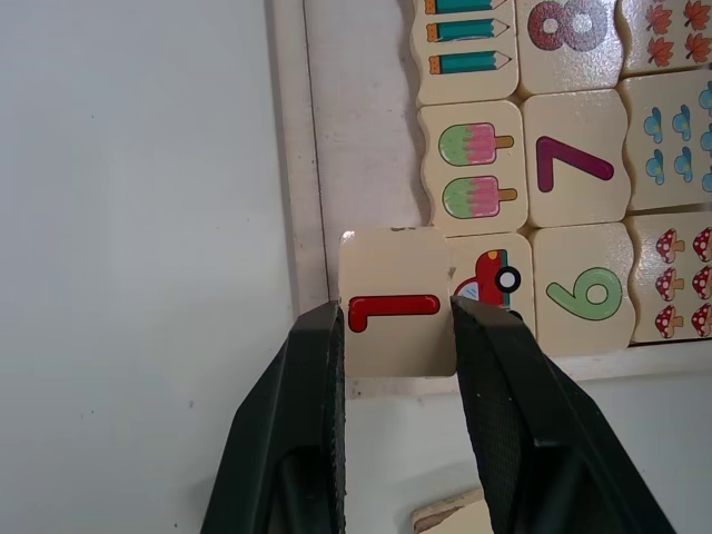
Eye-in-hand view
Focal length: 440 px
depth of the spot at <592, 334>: 12.5cm.
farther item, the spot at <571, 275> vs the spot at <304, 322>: The spot at <571, 275>.
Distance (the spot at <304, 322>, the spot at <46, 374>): 9.2cm.
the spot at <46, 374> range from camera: 12.6cm.
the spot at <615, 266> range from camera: 12.3cm.
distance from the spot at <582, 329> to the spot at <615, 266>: 2.0cm.
